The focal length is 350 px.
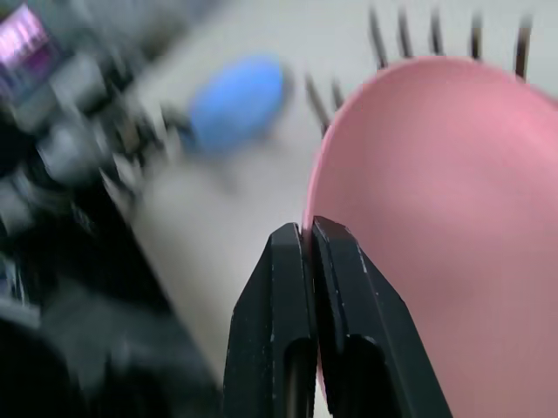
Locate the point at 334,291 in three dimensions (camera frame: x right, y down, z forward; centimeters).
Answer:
(1.2, 1.6, 6.7)

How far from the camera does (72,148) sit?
39.5 cm

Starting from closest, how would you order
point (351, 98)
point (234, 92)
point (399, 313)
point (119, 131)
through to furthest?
point (399, 313), point (351, 98), point (119, 131), point (234, 92)

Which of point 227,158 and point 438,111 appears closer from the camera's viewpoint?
point 438,111

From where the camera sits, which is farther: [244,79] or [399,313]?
[244,79]

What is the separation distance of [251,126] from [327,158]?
0.43 m

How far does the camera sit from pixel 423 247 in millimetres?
135

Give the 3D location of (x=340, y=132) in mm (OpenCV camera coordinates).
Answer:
(22, -25, 115)

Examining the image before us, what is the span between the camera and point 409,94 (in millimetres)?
138

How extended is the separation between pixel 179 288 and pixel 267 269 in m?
0.36

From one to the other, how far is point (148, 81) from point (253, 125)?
1.615ft

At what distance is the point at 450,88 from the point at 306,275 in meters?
0.12

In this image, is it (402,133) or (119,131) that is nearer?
(402,133)

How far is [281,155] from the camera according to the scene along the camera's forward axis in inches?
17.88

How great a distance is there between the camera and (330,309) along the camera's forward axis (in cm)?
6.5

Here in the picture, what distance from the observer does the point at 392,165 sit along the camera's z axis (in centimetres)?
13.8

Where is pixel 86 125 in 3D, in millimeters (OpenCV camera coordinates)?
(-213, -94, 388)

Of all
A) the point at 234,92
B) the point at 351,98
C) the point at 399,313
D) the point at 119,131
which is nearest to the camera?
the point at 399,313

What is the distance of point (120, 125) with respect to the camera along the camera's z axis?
0.39 meters

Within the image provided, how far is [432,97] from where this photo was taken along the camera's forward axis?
14.5 cm

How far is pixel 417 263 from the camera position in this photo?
0.13 metres

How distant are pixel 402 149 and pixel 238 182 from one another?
0.34m

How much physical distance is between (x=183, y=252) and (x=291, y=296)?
0.39 metres
